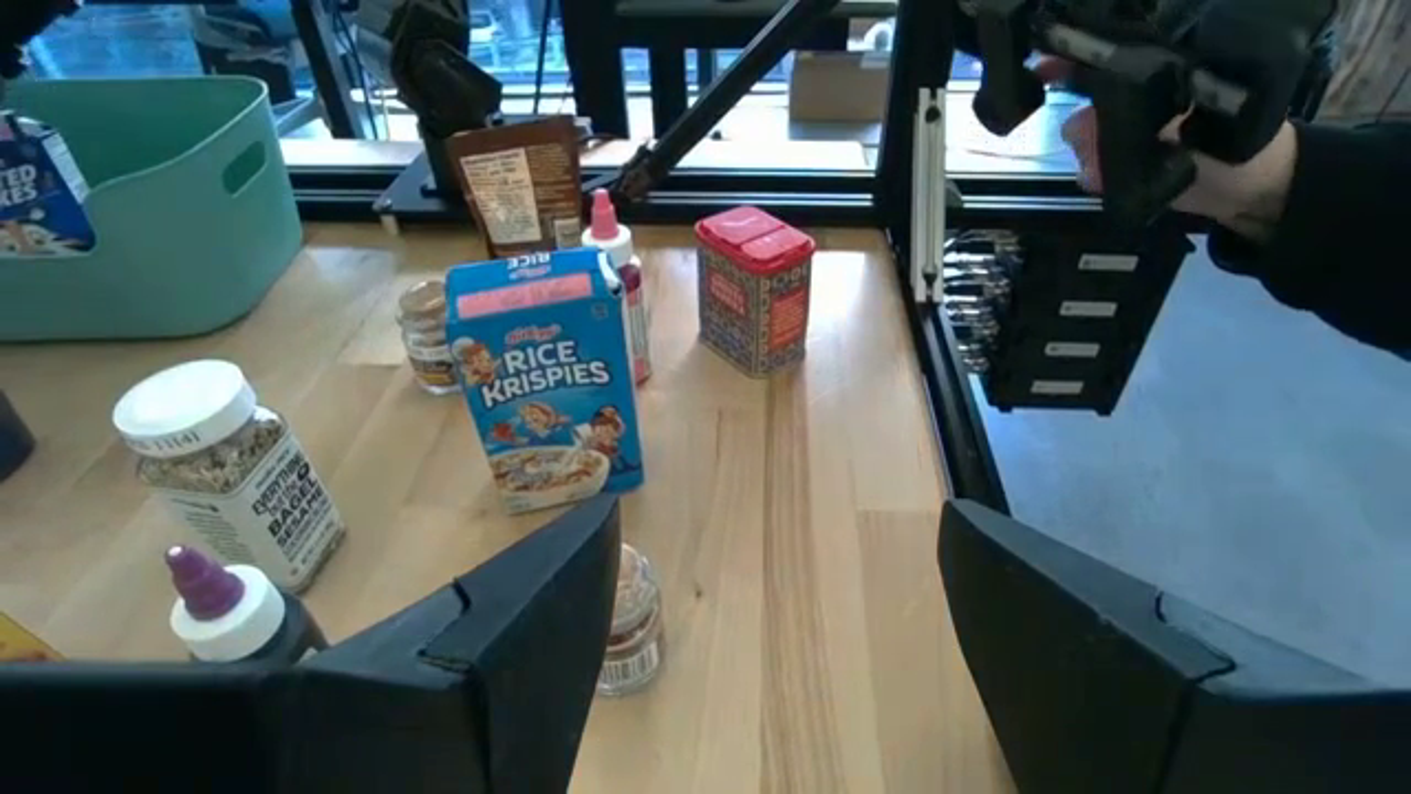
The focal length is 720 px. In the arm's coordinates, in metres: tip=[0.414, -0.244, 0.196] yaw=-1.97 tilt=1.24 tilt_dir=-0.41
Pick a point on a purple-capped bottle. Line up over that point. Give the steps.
Purple-capped bottle: pixel (243, 620)
Where the gripper would land: below the image
Error right in the image ≈ -0.152 m
Error up in the image ≈ 0.054 m
Image right, in the arm's axes = (cos(yaw), sin(yaw)) = (cos(-1.97), sin(-1.97)) = (-0.389, -0.921)
Image up, in the arm's axes = (-sin(yaw), cos(yaw)) = (0.921, -0.389)
Move = error right * image right + error up * image up = -0.152 * (-0.389, -0.921) + 0.054 * (0.921, -0.389) = (0.109, 0.119) m
New position = tip + move = (0.414, -0.244) + (0.109, 0.119) = (0.523, -0.125) m
Distance to move = sqrt(0.109^2 + 0.119^2) = 0.161 m
Lined up to begin with (within 0.02 m)? 0.161 >= 0.02, so no
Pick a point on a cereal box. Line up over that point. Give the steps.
Cereal box: pixel (536, 331)
Where the gripper would land: below the image
Error right in the image ≈ -0.083 m
Error up in the image ≈ 0.181 m
Image right, in the arm's axes = (cos(yaw), sin(yaw)) = (cos(-1.97), sin(-1.97)) = (-0.389, -0.921)
Image up, in the arm's axes = (-sin(yaw), cos(yaw)) = (0.921, -0.389)
Move = error right * image right + error up * image up = -0.083 * (-0.389, -0.921) + 0.181 * (0.921, -0.389) = (0.199, 0.006) m
New position = tip + move = (0.414, -0.244) + (0.199, 0.006) = (0.613, -0.238) m
Distance to move = sqrt(0.199^2 + 0.006^2) = 0.199 m
Lined up to begin with (within 0.02 m)? 0.199 >= 0.02, so no
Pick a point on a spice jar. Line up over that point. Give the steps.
Spice jar: pixel (223, 462)
Where the gripper would land: below the image
Error right in the image ≈ -0.202 m
Error up in the image ≈ 0.131 m
Image right, in the arm's axes = (cos(yaw), sin(yaw)) = (cos(-1.97), sin(-1.97)) = (-0.389, -0.921)
Image up, in the arm's axes = (-sin(yaw), cos(yaw)) = (0.921, -0.389)
Move = error right * image right + error up * image up = -0.202 * (-0.389, -0.921) + 0.131 * (0.921, -0.389) = (0.199, 0.135) m
New position = tip + move = (0.414, -0.244) + (0.199, 0.135) = (0.613, -0.109) m
Distance to move = sqrt(0.199^2 + 0.135^2) = 0.240 m
Lined up to begin with (within 0.02 m)? 0.240 >= 0.02, so no
